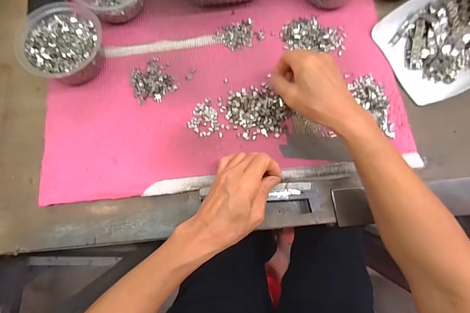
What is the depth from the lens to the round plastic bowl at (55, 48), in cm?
41.7
